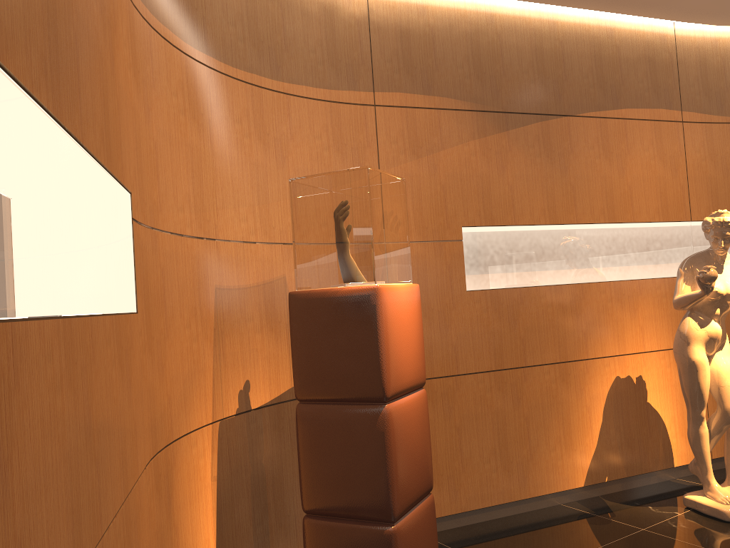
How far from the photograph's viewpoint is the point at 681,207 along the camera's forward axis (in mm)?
4662

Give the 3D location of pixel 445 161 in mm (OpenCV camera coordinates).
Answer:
(502, -703, 3958)

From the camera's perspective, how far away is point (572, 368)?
13.8 feet

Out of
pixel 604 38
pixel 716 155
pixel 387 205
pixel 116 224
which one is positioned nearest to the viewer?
pixel 116 224

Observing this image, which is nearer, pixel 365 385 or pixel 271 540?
pixel 365 385

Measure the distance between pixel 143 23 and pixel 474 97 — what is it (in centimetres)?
224

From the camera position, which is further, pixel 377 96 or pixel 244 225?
pixel 377 96

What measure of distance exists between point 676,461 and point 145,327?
391 cm

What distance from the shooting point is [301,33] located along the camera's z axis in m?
3.59

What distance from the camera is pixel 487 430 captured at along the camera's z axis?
13.0ft

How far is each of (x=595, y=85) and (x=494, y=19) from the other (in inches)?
35.0

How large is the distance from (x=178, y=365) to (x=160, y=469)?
17.1 inches

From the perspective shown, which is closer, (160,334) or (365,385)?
(160,334)

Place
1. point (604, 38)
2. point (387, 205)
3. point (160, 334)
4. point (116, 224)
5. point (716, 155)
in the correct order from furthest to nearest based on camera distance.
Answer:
point (716, 155) > point (604, 38) > point (387, 205) > point (160, 334) > point (116, 224)

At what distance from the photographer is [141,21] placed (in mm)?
2447

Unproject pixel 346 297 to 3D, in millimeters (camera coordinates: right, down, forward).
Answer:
(-79, 97, 2647)

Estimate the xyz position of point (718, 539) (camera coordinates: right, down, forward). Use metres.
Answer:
(1.94, 1.45, 3.47)

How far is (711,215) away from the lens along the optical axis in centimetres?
386

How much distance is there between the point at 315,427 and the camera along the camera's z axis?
8.89 ft

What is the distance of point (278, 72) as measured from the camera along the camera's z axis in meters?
3.45

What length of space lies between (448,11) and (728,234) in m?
2.20

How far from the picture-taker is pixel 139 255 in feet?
7.27

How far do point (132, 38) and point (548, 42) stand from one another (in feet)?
9.79
